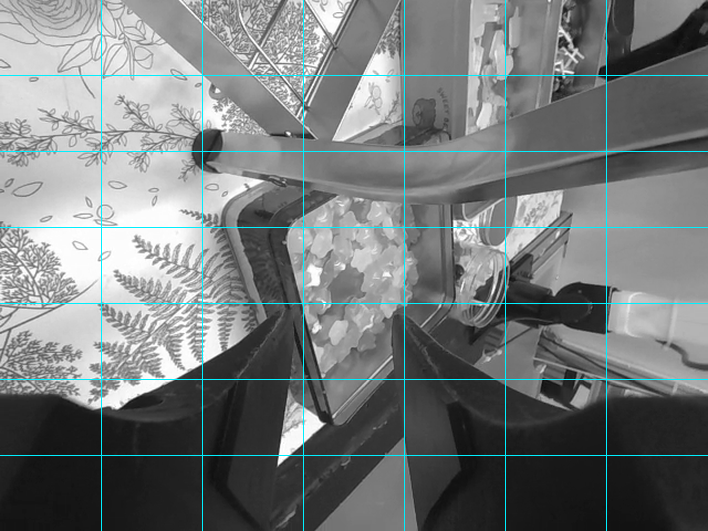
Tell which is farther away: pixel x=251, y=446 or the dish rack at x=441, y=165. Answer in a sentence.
Comparing pixel x=251, y=446 with the dish rack at x=441, y=165, the object at greater depth is the dish rack at x=441, y=165.
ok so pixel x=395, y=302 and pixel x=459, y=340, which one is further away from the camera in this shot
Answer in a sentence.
Of the two, pixel x=395, y=302 and pixel x=459, y=340, the farther is pixel x=459, y=340.
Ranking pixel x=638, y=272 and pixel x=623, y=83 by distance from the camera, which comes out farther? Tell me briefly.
For pixel x=638, y=272 versus pixel x=623, y=83, the deeper object is pixel x=638, y=272.
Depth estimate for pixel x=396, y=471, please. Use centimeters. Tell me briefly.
Pixel x=396, y=471 is at a depth of 54.1 centimeters.
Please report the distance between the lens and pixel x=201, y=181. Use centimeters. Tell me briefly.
Measured from the camera, pixel x=201, y=181 is 23.9 centimeters away.
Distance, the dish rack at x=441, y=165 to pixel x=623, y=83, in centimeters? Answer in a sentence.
The vector from the dish rack at x=441, y=165 to pixel x=623, y=83 has a length of 5.6 centimeters.
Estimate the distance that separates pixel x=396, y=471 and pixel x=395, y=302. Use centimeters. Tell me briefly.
Pixel x=396, y=471 and pixel x=395, y=302 are 27.2 centimeters apart.
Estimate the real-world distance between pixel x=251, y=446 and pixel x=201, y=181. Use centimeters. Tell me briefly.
Pixel x=251, y=446 and pixel x=201, y=181 are 18.5 centimeters apart.
